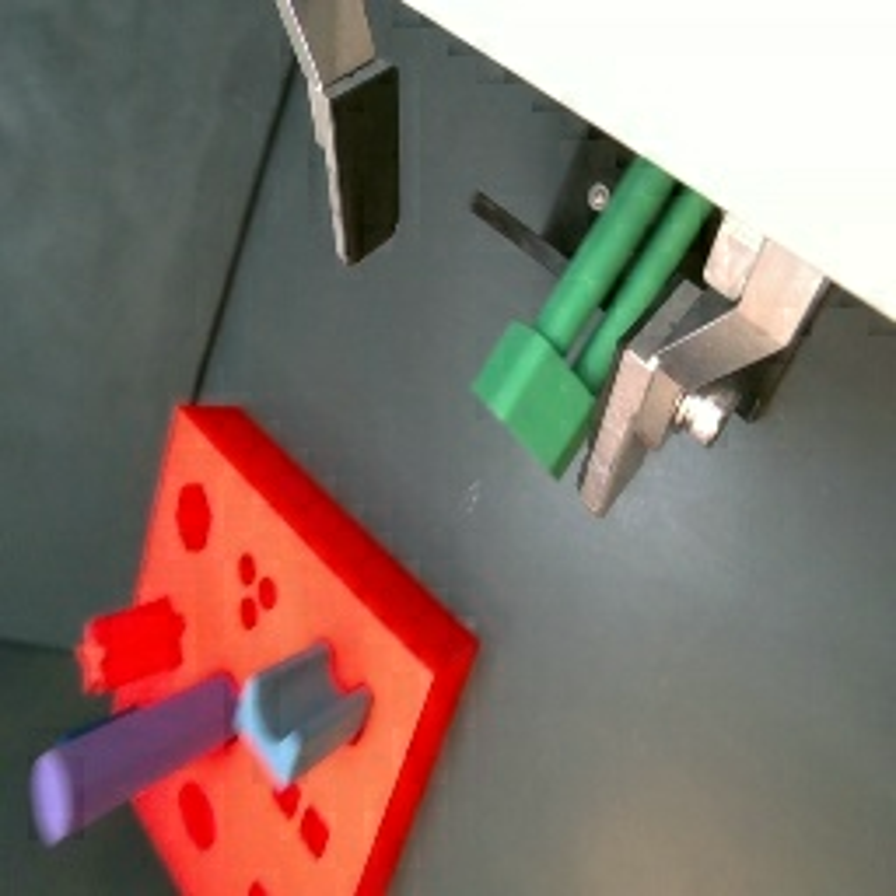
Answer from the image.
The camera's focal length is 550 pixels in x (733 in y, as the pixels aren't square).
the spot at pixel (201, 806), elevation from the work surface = 0.04 meters
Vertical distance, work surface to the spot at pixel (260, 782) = 0.05 meters
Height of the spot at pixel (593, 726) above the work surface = 0.00 meters
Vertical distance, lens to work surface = 0.27 meters
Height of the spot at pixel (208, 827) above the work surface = 0.04 meters
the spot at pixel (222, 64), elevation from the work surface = 0.04 meters
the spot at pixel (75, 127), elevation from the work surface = 0.09 meters
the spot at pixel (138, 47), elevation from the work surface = 0.07 meters
